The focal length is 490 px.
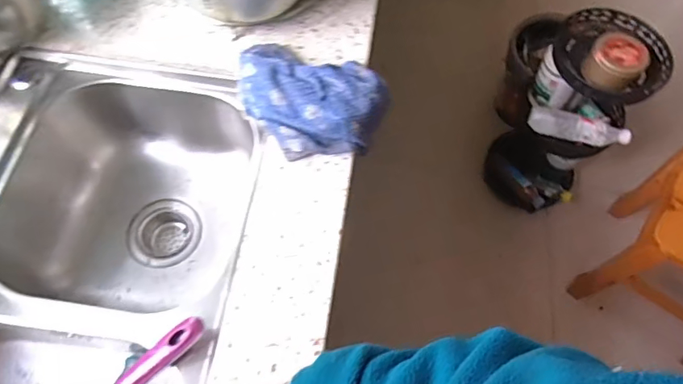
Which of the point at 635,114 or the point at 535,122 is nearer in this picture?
the point at 535,122

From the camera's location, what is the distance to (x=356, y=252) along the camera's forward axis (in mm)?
1742

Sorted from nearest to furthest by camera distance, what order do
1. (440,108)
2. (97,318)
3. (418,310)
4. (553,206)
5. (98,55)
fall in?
(97,318), (98,55), (553,206), (418,310), (440,108)

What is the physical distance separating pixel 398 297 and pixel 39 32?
1.276 m

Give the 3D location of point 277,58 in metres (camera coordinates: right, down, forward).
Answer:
(-0.082, -0.173, 0.638)

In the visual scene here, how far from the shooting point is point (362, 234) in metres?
1.766

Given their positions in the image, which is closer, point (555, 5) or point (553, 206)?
point (553, 206)

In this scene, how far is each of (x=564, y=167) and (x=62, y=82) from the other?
126.0 cm

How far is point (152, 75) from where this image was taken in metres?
0.686

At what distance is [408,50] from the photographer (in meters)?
1.901

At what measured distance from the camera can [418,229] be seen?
1.731 meters

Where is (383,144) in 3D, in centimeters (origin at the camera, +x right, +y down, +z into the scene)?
(16.3, -18.3, 190.7)

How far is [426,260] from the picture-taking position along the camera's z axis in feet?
5.385

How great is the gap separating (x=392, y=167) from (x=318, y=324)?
1421 millimetres

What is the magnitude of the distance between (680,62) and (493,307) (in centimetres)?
122.8

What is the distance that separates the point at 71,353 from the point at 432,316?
116.1cm

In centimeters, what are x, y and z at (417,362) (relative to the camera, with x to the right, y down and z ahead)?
(4.2, 9.3, 26.9)

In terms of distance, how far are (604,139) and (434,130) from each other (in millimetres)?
817

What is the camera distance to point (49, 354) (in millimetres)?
637

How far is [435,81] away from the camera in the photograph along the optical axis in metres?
1.879

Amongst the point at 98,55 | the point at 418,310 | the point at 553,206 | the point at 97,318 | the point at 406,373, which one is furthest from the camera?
the point at 418,310

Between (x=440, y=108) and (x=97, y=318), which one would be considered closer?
(x=97, y=318)

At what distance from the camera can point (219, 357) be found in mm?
504
